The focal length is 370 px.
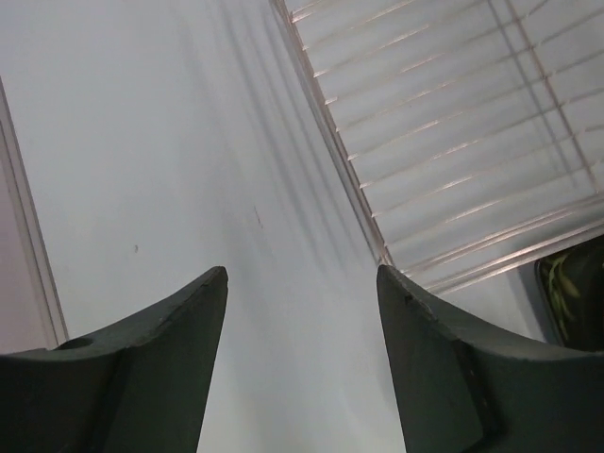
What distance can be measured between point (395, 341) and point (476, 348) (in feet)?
0.18

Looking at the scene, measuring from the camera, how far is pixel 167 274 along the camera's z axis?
39.6cm

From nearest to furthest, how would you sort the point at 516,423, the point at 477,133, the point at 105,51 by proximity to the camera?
the point at 516,423 < the point at 477,133 < the point at 105,51

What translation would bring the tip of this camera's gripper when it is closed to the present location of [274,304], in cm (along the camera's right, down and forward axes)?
(-3.0, 6.0, 23.2)

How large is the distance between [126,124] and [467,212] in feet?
1.23

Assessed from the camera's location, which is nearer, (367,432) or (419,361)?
(419,361)

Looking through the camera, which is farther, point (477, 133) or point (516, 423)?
point (477, 133)

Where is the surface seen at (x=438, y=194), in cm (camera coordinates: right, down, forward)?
(13.2, -3.4, 36.5)

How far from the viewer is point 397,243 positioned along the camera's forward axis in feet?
1.21

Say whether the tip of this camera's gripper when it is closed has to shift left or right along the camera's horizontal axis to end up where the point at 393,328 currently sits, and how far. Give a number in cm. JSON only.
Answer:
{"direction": "right", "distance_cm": 3.1}

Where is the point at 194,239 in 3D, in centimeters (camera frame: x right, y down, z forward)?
(-11.8, 1.0, 39.4)

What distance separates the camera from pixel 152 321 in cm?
8.9

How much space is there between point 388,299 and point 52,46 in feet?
1.61

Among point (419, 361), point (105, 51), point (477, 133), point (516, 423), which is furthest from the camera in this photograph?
point (105, 51)

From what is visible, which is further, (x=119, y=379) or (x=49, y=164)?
(x=49, y=164)

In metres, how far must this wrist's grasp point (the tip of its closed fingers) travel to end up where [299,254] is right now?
0.23

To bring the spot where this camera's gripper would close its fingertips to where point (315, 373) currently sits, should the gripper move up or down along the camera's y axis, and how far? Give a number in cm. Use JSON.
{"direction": "down", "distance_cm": 12.9}

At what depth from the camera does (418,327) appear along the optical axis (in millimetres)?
96

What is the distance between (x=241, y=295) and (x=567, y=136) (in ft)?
1.18

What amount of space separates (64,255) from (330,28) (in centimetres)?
38.3

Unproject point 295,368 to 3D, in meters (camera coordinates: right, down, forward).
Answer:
(-0.010, 0.143, 0.377)

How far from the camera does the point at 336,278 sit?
0.38 meters

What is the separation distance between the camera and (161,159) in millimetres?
400

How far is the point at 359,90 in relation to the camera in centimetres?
37.8

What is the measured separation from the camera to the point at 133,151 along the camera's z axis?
1.328ft

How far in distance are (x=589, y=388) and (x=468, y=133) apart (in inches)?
14.32

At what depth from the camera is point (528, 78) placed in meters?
0.36
